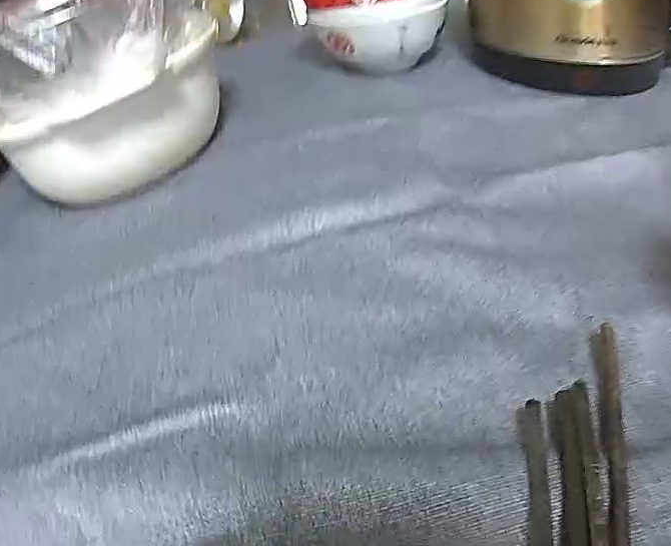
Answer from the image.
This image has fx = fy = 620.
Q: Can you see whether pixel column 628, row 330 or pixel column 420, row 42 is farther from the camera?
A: Pixel column 420, row 42 is the more distant one.
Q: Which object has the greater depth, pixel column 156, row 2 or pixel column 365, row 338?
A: Pixel column 156, row 2, by depth.
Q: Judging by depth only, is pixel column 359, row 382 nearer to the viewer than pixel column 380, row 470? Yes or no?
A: no
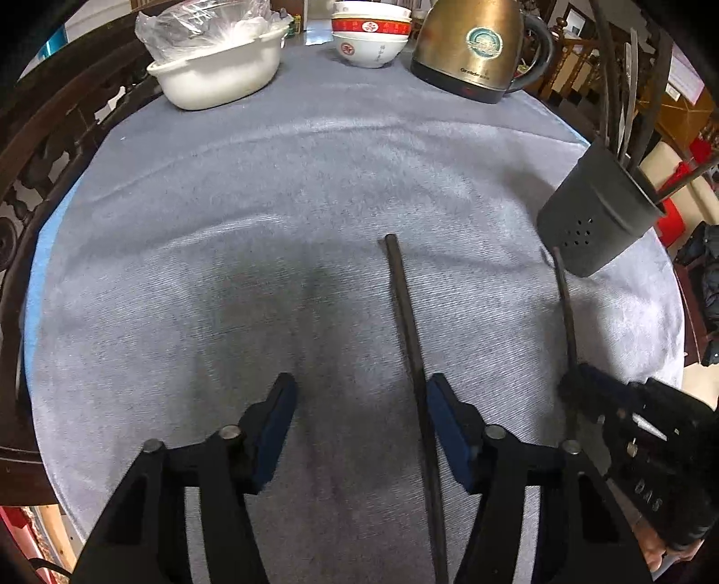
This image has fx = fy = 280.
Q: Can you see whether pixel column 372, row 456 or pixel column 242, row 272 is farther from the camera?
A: Pixel column 242, row 272 is the more distant one.
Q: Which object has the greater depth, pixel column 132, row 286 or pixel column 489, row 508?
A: Pixel column 132, row 286, by depth.
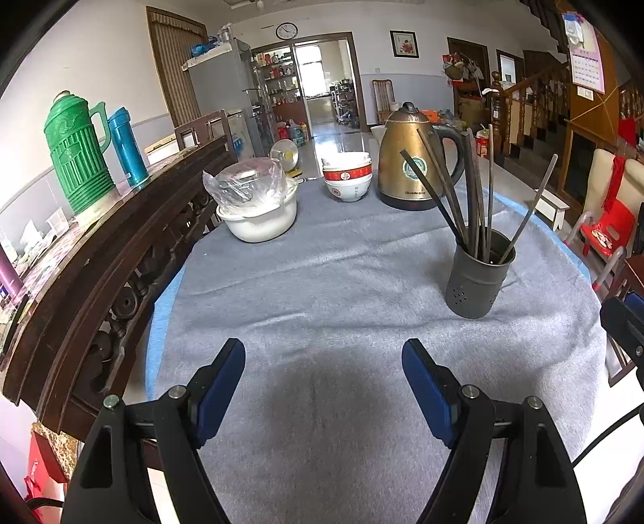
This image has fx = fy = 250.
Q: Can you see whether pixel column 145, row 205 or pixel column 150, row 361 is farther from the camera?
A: Pixel column 145, row 205 is the more distant one.
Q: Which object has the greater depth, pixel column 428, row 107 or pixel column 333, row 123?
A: Pixel column 333, row 123, by depth.
